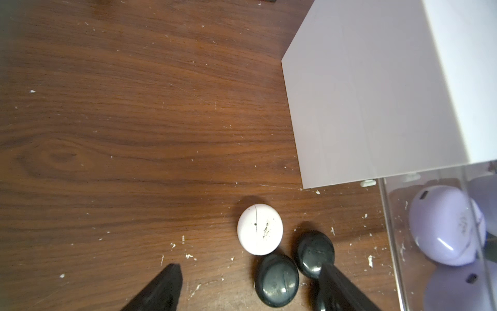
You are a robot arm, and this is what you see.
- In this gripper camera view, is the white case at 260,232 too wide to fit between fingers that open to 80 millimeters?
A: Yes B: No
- B: No
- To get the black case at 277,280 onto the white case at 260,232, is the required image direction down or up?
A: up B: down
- A: up
